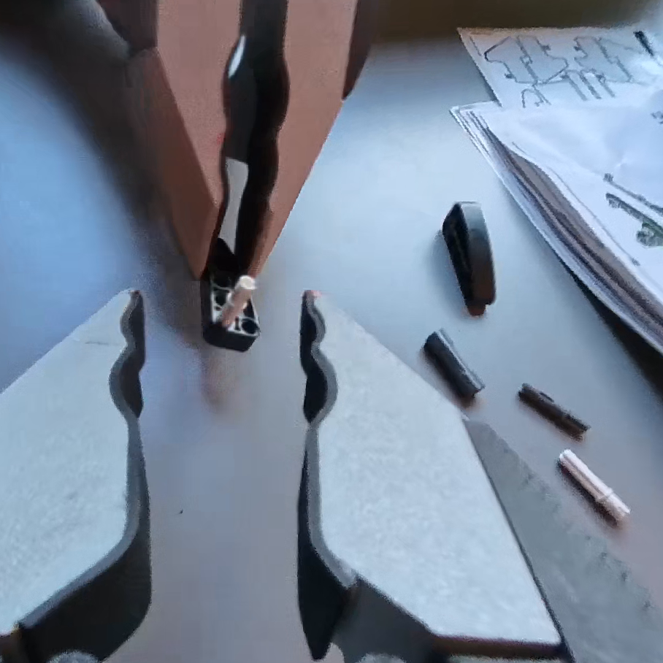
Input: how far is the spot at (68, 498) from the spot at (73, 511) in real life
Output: 0.3 cm
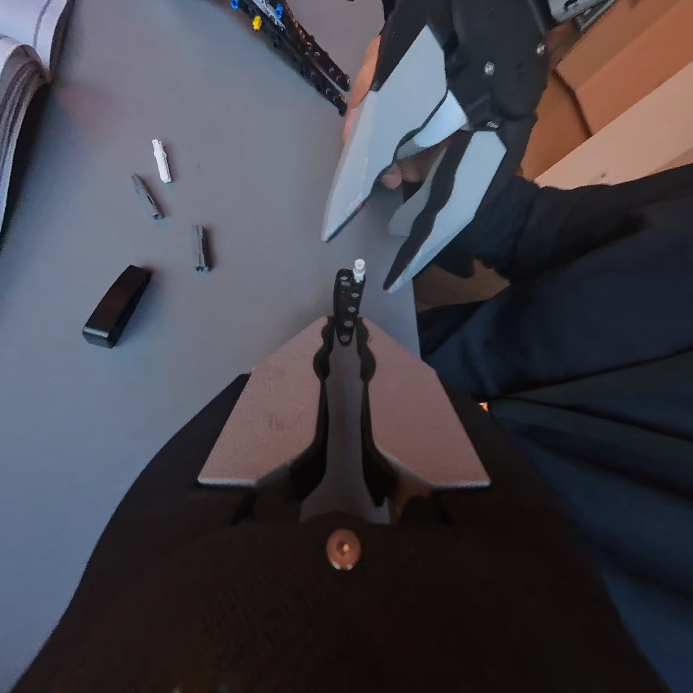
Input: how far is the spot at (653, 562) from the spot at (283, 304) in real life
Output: 24.4 cm
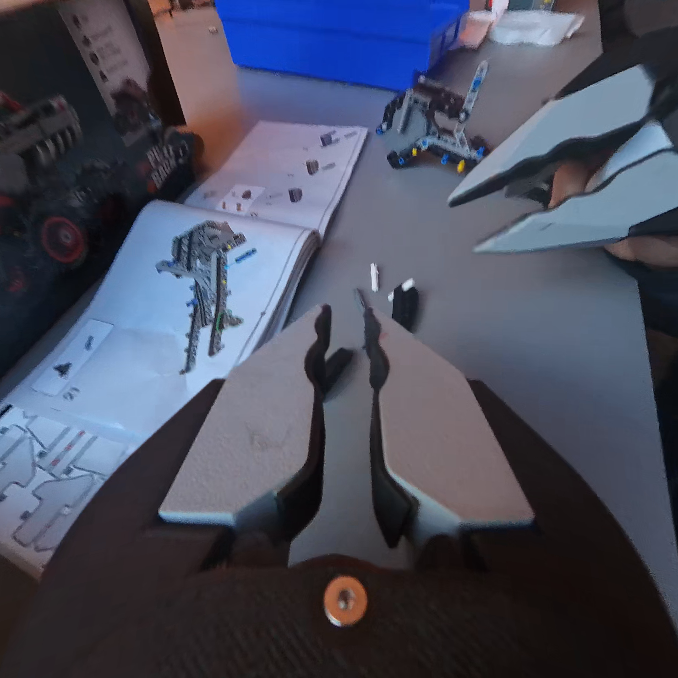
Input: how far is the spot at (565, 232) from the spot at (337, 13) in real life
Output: 43.3 cm
